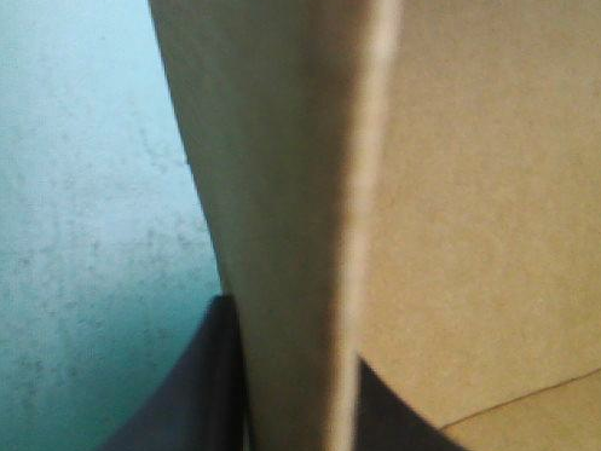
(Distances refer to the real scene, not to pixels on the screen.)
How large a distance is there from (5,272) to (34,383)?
6.3 centimetres

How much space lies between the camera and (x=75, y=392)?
0.329 m

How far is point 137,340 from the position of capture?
13.69 inches

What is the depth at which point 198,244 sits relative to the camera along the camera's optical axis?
0.377 m

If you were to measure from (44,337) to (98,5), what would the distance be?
0.226 metres

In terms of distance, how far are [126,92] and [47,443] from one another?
215 millimetres

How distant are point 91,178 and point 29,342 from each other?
0.102 m

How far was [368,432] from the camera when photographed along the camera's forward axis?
0.074m

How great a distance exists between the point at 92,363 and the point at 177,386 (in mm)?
275

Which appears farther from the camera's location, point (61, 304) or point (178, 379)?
point (61, 304)

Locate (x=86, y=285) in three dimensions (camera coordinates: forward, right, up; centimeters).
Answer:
(34.5, -12.4, -3.5)

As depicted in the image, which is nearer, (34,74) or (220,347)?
(220,347)

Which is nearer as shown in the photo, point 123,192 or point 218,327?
point 218,327

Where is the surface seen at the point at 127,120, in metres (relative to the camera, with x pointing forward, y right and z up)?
(0.383, -0.113, 0.069)

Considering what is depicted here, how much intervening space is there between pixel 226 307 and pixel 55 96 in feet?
1.022

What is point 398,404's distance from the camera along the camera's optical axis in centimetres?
8.1

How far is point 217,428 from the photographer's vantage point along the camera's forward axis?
0.075 meters

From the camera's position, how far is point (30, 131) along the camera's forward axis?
0.358m

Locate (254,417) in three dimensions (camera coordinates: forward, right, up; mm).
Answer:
(99, -8, -31)

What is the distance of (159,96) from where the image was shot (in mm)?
396

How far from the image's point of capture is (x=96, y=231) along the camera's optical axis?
356 mm
